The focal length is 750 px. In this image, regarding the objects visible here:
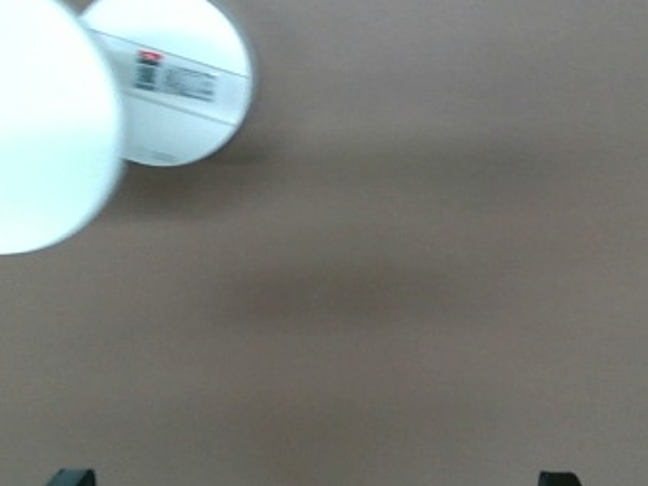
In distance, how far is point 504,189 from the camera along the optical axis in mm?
535

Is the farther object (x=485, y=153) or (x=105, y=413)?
(x=105, y=413)

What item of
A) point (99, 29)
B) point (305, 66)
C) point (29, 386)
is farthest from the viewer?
point (29, 386)

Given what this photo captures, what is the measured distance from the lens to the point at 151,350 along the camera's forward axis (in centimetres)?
58.5

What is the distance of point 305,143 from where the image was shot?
530 millimetres

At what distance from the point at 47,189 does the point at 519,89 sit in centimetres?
33.1

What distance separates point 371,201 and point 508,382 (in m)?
0.183

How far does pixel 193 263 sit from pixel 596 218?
300 mm

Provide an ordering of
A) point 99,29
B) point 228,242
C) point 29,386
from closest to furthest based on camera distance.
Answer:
1. point 99,29
2. point 228,242
3. point 29,386

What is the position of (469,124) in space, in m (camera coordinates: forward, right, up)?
(0.521, 0.103, 0.084)

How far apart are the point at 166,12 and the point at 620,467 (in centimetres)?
49.3

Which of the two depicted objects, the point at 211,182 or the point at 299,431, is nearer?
the point at 211,182

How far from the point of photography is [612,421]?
59.3 cm

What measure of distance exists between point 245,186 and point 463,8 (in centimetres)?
19.7

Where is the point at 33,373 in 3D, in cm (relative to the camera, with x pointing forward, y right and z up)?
(59.5, -22.4, -10.0)

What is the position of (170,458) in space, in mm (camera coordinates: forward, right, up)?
(615, -122, -172)

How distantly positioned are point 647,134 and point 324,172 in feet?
0.762

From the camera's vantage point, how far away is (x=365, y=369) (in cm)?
58.4

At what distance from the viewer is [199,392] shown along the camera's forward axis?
1.953 feet

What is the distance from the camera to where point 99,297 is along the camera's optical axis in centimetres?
57.3

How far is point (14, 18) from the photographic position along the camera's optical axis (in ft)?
0.951

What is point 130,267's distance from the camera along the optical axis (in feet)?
1.851

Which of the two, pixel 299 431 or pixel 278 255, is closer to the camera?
pixel 278 255
